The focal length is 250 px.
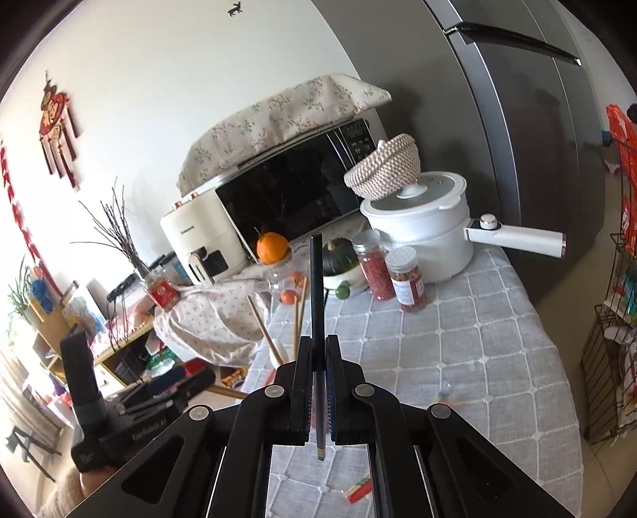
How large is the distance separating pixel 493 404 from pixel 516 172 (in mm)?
443

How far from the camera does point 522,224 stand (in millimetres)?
408

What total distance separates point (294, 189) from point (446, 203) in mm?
397

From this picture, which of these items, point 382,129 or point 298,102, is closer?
point 298,102

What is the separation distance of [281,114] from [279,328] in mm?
534

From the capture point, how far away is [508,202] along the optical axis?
0.419m

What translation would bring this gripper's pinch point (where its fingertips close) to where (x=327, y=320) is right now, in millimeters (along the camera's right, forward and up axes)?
(16, 411, -53)

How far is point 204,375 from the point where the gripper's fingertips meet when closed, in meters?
0.138

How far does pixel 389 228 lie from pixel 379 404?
1.331ft

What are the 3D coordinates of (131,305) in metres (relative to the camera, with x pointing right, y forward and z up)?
(-0.899, 0.912, -0.121)

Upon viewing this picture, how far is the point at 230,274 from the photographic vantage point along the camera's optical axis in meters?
0.756

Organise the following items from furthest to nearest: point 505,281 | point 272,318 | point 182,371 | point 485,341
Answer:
point 272,318
point 505,281
point 485,341
point 182,371

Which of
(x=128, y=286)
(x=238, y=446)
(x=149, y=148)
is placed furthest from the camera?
(x=128, y=286)

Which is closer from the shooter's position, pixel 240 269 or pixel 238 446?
pixel 238 446

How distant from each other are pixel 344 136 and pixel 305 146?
10.8 centimetres

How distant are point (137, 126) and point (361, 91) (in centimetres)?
89.7

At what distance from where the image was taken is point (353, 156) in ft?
1.931

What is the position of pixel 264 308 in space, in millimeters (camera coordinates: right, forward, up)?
(-175, 751, -88)

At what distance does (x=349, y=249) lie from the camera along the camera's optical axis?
0.561m

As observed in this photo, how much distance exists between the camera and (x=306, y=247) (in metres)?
0.690

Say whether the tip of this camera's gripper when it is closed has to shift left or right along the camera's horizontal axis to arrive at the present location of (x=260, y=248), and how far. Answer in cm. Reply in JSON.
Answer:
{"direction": "left", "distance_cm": 14.6}

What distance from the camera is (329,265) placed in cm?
56.1

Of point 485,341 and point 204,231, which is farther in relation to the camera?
point 204,231

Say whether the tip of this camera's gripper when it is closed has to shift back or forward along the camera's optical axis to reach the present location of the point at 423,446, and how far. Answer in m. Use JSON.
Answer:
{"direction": "back", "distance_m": 0.073}

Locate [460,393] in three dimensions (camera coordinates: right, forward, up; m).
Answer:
(0.201, 0.283, -0.161)

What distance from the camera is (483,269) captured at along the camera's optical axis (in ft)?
1.424

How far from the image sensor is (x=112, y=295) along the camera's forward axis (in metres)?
0.893
